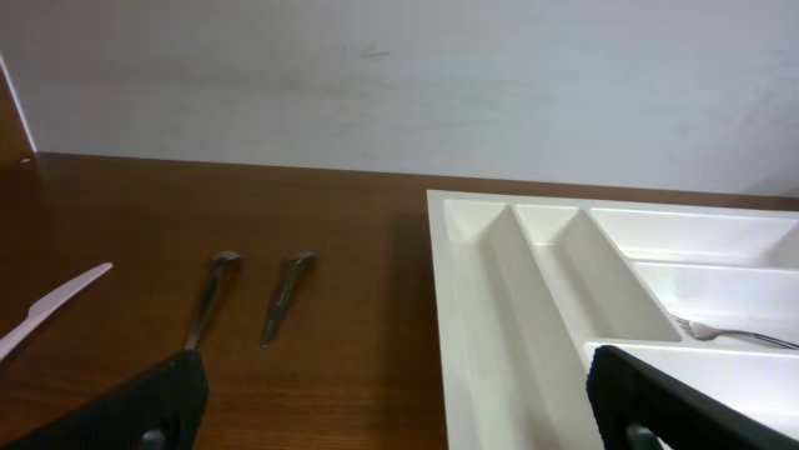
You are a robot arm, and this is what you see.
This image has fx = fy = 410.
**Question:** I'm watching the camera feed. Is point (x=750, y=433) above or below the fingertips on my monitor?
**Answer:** below

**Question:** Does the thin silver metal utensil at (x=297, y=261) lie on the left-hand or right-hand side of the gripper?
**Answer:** left

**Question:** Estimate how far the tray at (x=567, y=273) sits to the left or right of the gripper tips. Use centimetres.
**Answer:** right 17.7cm

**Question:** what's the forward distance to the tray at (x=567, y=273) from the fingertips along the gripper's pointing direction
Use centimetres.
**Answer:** approx. 29.5cm

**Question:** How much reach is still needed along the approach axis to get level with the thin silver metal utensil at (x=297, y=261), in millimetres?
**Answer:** approx. 284mm

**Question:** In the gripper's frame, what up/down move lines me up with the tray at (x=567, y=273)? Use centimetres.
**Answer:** down 16.2cm

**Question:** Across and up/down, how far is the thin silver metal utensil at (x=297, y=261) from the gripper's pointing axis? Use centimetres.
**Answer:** left 10.6cm; down 14.2cm

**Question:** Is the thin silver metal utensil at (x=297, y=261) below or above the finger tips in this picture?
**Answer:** above

